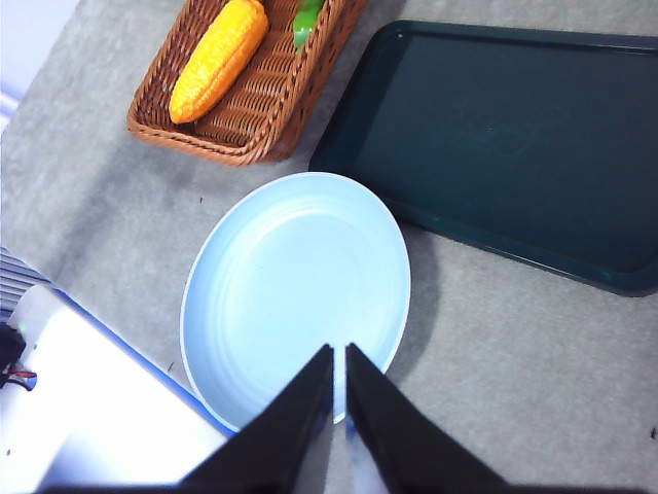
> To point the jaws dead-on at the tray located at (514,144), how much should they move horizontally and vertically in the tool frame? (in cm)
right by 11.8 cm, then up by 2.2 cm
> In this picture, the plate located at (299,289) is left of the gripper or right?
left
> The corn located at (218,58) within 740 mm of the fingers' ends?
yep
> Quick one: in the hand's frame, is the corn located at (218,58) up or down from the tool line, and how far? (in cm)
up by 7.8 cm
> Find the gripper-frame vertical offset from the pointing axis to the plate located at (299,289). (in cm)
down by 9.3 cm
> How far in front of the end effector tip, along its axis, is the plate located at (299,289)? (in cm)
22.4 cm
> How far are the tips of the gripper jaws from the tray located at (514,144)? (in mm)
243 mm
